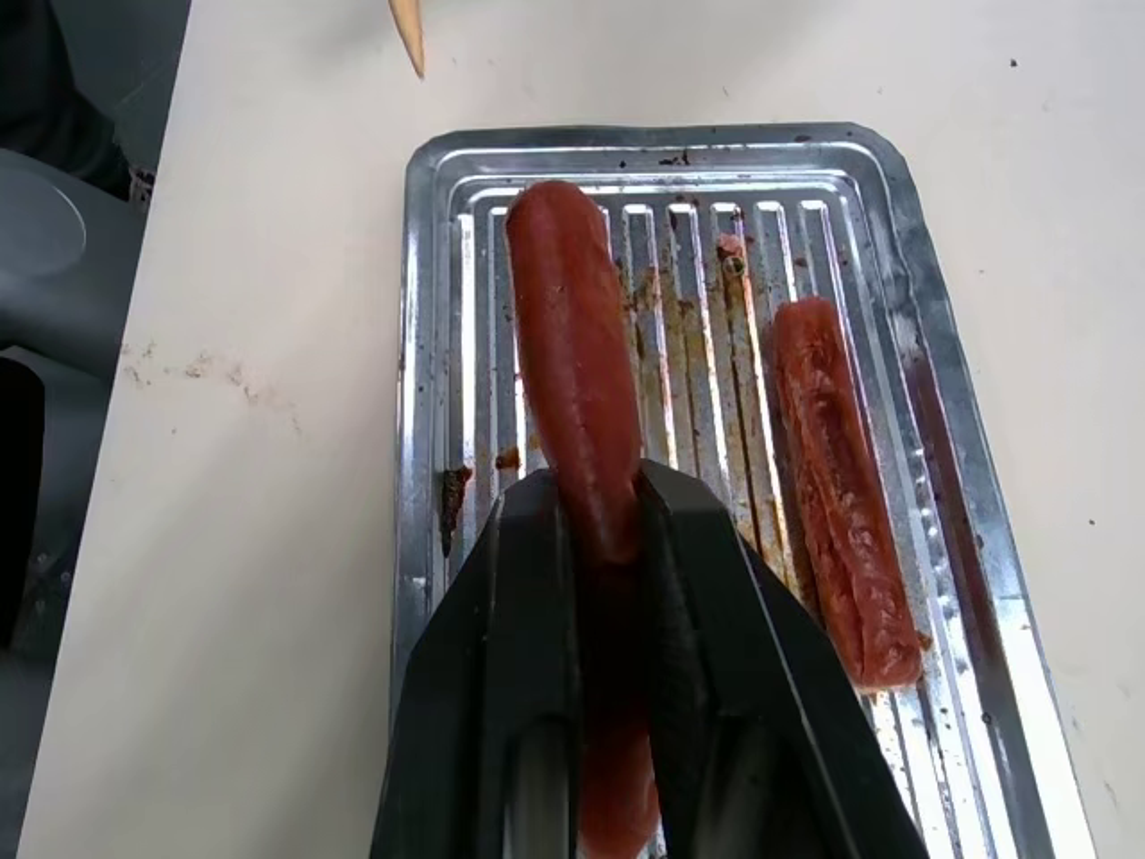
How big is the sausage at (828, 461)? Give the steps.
Physical size ≈ 9.4 cm
Endpoints: (789, 304), (886, 688)
Apparent size = √((886 - 789)² + (688 - 304)²) = 396 px
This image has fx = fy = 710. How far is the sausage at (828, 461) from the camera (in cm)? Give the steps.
Distance from the camera = focal length × physical size / apparent size = 710 × 9.4 / 396 = 16.9 cm
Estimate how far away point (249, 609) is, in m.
0.17
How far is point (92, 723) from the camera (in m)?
0.15
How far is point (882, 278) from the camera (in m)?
0.20
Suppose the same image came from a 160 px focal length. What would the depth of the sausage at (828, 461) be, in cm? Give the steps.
Distance from the camera = focal length × physical size / apparent size = 160 × 9.4 / 396 = 3.8 cm
